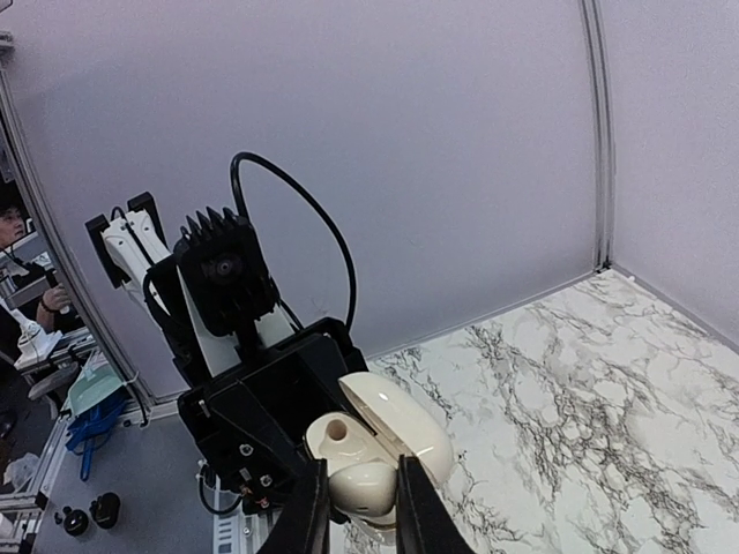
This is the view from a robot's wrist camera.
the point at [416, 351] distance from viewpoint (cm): 68.1
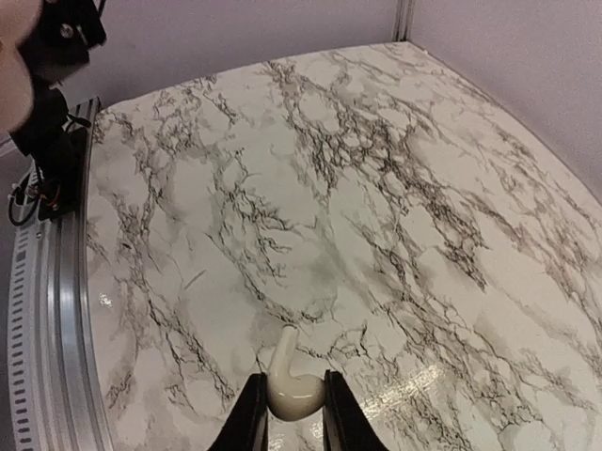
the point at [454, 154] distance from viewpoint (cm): 41.2
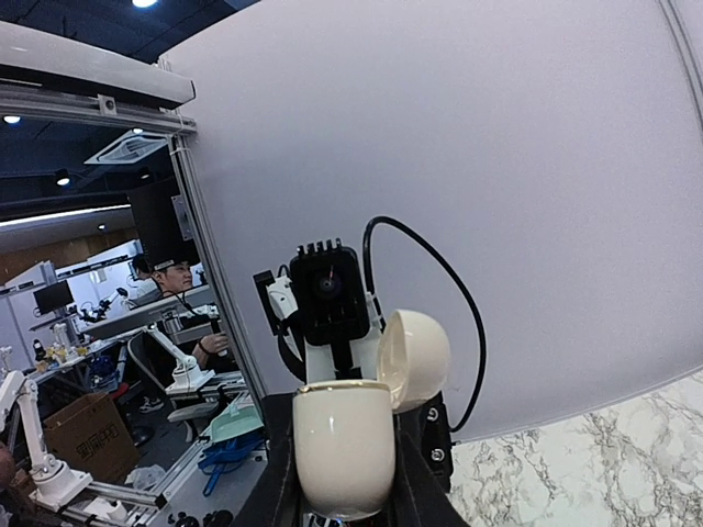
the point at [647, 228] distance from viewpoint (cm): 53.7
